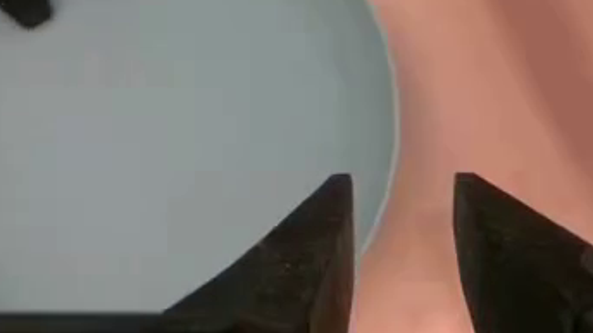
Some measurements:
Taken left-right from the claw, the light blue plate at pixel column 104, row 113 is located 0.109 m left.
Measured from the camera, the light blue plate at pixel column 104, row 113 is 0.214 m away.
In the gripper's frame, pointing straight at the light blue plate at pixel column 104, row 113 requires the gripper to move down.
